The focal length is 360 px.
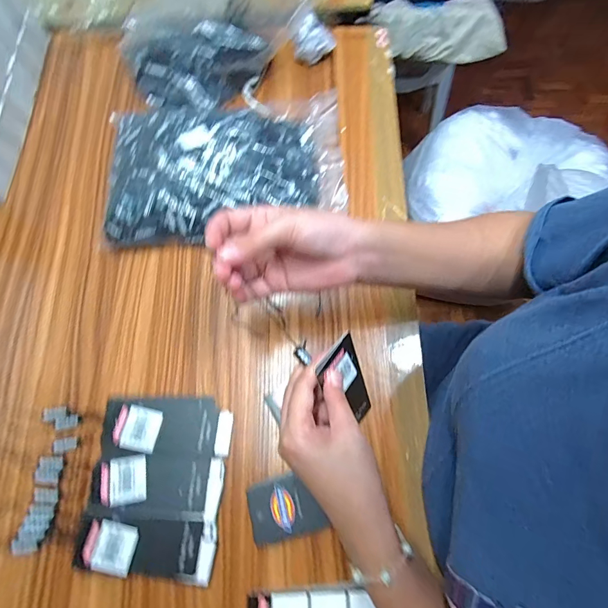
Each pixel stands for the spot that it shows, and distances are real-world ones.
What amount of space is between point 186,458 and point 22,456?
0.546ft

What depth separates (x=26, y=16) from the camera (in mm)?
471

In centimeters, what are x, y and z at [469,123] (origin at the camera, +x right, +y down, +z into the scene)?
(42.7, -46.6, 93.7)

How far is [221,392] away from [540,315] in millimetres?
294

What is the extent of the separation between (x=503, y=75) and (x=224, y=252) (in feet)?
6.73

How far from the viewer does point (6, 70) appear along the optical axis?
0.46 metres

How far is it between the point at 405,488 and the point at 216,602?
0.665 feet

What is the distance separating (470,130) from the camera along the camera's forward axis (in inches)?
36.98

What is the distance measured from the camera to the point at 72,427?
1.206ft

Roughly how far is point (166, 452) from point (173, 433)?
1.9 centimetres

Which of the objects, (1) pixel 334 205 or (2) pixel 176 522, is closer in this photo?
(2) pixel 176 522

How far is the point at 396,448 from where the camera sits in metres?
0.37

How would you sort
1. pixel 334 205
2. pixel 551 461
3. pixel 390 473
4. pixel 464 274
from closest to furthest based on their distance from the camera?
pixel 551 461 < pixel 464 274 < pixel 390 473 < pixel 334 205

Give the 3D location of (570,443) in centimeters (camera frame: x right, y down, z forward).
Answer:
(14.4, 7.6, 19.6)

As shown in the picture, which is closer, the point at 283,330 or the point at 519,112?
the point at 283,330

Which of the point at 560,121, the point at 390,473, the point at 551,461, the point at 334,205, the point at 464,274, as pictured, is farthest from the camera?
the point at 560,121

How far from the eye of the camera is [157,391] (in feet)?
1.24

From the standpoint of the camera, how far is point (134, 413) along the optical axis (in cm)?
36.5

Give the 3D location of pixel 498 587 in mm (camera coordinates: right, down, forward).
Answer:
(107, 156, 200)

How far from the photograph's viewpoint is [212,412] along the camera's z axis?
372mm

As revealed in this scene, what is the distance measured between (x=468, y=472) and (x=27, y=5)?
715 mm

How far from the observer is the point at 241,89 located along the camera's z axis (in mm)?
491

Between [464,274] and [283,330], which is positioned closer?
[464,274]
